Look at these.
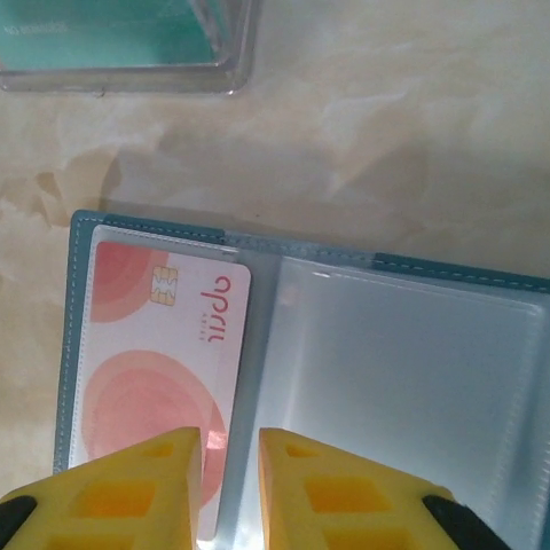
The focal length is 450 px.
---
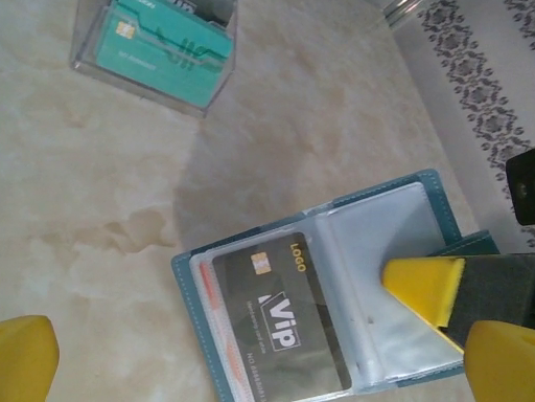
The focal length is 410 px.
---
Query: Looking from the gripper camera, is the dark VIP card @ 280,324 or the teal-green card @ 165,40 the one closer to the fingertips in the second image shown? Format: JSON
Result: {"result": "dark VIP card"}
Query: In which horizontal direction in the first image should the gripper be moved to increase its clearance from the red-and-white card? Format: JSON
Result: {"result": "right"}
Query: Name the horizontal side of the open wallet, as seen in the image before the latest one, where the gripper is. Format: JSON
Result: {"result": "left"}
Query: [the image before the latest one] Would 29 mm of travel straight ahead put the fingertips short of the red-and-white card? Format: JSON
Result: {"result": true}
